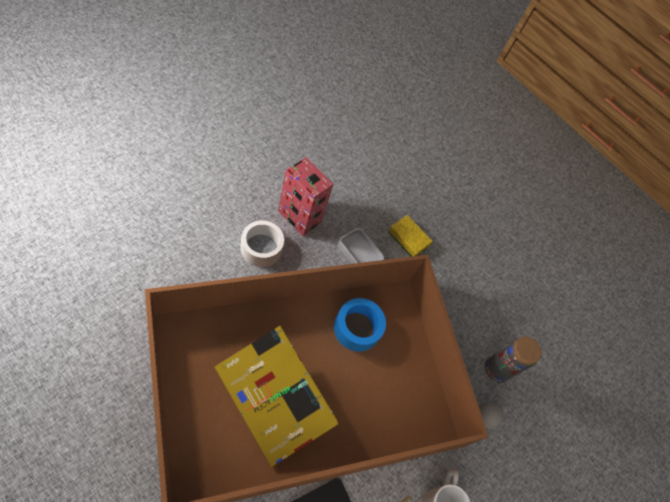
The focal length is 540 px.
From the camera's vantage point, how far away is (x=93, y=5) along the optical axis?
153.2cm

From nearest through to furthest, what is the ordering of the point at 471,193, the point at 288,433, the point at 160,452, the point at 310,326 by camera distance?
the point at 160,452
the point at 288,433
the point at 310,326
the point at 471,193

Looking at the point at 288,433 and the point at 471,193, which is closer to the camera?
the point at 288,433

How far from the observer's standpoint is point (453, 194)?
146.0cm

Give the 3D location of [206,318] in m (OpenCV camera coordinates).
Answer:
(-0.274, 0.144, 1.167)

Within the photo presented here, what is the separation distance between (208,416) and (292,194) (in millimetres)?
503

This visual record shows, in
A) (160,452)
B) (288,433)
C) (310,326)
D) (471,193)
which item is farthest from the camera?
(471,193)

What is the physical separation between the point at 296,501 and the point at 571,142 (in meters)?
1.29

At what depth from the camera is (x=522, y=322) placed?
1314mm

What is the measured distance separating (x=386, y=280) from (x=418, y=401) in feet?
0.93

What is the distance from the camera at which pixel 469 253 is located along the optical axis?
137.9cm

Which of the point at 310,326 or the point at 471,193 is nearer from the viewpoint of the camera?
the point at 310,326

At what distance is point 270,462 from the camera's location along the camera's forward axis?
3.423 ft

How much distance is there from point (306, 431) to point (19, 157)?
2.971ft

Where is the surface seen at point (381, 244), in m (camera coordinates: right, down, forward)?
(0.115, -0.016, 1.342)

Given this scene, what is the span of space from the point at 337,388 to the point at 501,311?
45.7cm

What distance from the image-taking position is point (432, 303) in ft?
3.93

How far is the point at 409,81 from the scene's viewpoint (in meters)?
1.63

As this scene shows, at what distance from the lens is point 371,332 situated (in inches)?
48.17

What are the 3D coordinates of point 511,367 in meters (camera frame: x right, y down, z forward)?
(0.372, 0.244, 1.134)

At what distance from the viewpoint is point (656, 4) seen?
3.957 ft

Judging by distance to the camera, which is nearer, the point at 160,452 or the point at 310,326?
the point at 160,452

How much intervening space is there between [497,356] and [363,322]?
11.88 inches
